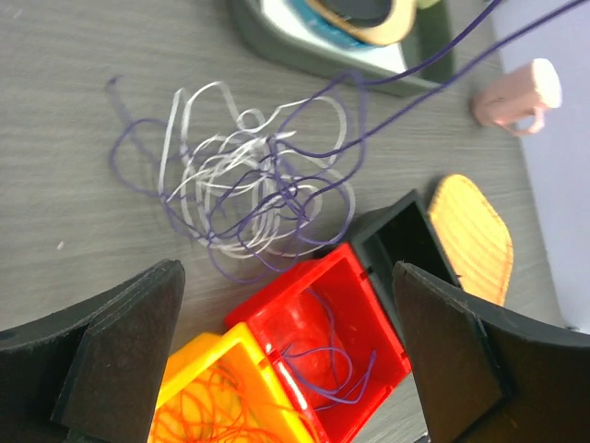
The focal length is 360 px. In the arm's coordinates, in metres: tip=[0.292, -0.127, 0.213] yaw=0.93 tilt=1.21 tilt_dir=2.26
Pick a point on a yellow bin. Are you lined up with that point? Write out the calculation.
Yellow bin: at (236, 350)
Where the gripper would land, going straight down: (167, 296)
Offset right in the picture ≈ 0.039 m
Offset up in the picture ≈ -0.042 m
Picture right, in the arm's axes = (cos(yaw), sin(yaw)) = (cos(0.93), sin(0.93)) = (0.598, 0.802)
Picture up, in the arm's axes = (-sin(yaw), cos(yaw)) = (-0.802, 0.598)
Move = offset right · picture right + offset up · picture up = 0.039 · (0.598, 0.802) + (-0.042) · (-0.802, 0.598) = (0.057, 0.006) m
New position = tip + move = (0.292, -0.127) + (0.057, 0.006) = (0.349, -0.121) m
Length of the move = √(0.057² + 0.006²) = 0.057 m
Lined up (within 0.02 m)? 0.057 ≥ 0.02, so no
